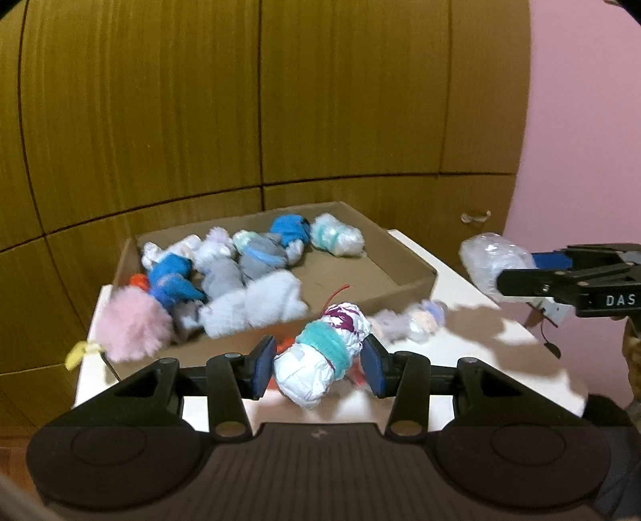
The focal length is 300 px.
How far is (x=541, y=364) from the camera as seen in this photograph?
0.22 meters

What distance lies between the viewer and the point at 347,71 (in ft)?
1.03

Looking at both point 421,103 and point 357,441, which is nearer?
point 357,441

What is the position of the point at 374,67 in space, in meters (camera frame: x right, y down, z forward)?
(0.069, -0.266, 0.324)

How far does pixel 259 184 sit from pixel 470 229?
46.0 cm

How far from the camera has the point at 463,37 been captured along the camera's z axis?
0.34 m

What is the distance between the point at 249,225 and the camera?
0.36 m

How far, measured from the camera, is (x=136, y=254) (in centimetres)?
30.0

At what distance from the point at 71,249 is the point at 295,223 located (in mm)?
303

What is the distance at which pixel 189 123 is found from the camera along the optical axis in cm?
27.5

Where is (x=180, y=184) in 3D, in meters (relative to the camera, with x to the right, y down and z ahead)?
(-0.163, -0.099, 0.309)

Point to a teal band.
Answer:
[326, 341]

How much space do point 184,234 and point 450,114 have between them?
443 mm

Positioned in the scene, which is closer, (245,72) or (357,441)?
(357,441)

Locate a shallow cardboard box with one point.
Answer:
(416,277)

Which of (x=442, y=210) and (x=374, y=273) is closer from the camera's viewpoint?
(x=374, y=273)

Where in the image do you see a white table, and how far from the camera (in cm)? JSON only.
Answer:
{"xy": [480, 332], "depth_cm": 26.3}

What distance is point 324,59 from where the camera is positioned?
11.62 inches

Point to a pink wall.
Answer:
(589, 119)

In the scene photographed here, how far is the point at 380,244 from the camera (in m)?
0.33

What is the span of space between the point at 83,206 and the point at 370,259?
0.36 meters
